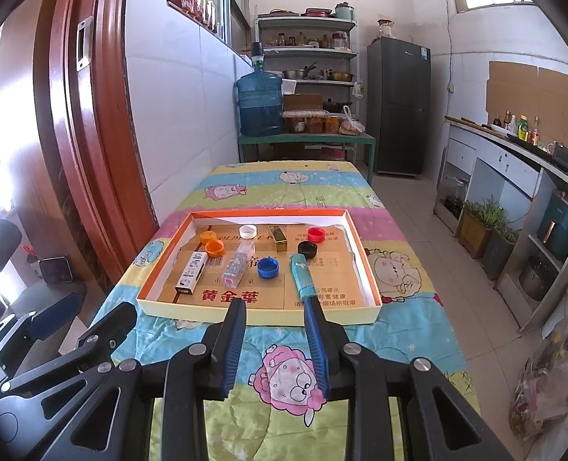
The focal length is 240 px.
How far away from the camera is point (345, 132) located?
1.289 m

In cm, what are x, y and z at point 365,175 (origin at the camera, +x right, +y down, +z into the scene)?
(80.4, -55.0, 217.1)

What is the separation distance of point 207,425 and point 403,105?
8.336ft

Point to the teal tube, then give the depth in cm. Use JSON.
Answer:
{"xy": [299, 272], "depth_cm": 31.3}

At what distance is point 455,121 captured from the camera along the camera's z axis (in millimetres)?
1089

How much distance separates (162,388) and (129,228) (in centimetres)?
40.9

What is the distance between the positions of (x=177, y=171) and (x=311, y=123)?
99.3 centimetres

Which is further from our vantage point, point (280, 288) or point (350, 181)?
point (350, 181)

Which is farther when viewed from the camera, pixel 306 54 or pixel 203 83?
pixel 306 54

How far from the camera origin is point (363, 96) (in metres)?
2.024

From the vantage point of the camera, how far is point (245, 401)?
0.179m

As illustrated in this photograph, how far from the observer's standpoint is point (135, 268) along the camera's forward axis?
13.47 inches

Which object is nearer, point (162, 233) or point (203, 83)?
point (162, 233)

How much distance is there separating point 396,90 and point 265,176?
1976 mm

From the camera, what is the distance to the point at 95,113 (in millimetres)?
254

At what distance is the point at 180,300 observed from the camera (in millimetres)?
288

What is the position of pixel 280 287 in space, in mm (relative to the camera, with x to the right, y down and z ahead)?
(-4, 76, 309)

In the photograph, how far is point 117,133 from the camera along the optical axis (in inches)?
12.18

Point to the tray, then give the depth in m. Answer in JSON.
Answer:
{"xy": [258, 316], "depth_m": 0.246}
